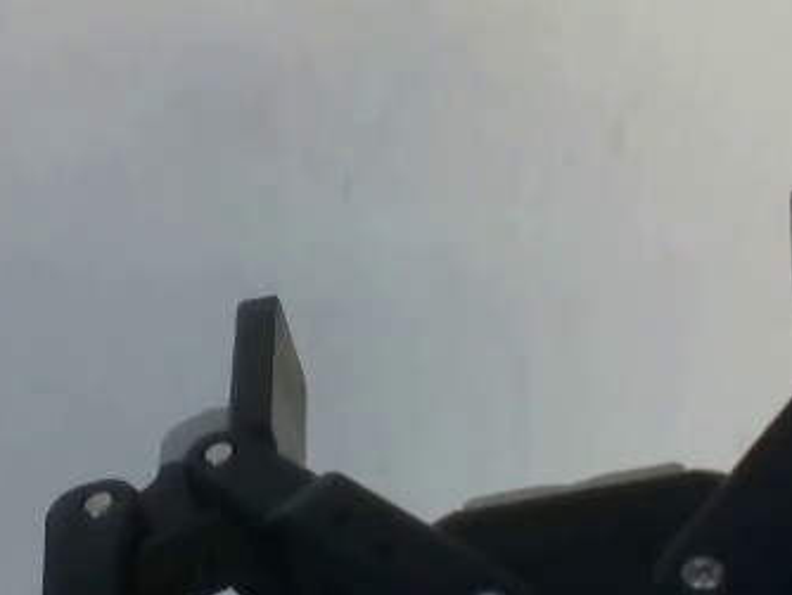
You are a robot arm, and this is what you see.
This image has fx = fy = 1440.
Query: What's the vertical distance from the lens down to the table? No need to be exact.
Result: ~48 cm
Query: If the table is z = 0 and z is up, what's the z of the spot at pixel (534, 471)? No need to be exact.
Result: ~0 cm
